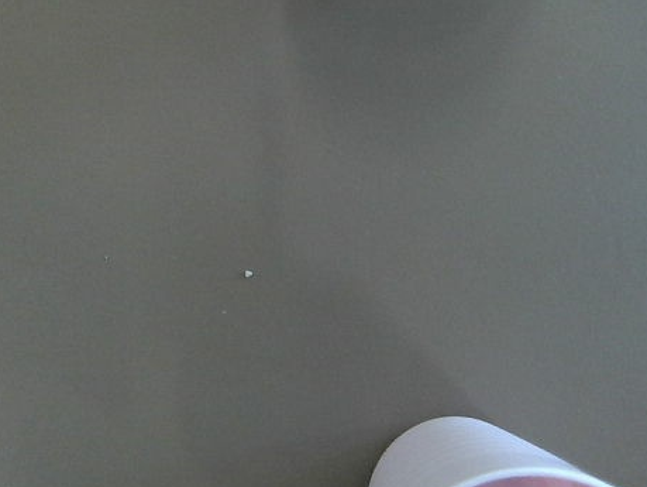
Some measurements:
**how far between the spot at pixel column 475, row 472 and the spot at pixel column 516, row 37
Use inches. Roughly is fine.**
approx 6 inches

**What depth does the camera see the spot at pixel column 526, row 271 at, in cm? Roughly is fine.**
It's about 22 centimeters away.

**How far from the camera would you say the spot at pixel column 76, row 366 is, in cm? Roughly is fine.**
The depth is 22 centimeters.

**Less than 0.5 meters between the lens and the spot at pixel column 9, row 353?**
yep

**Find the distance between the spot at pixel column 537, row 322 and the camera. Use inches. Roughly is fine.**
Roughly 9 inches.

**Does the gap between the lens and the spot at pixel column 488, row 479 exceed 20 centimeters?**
nope

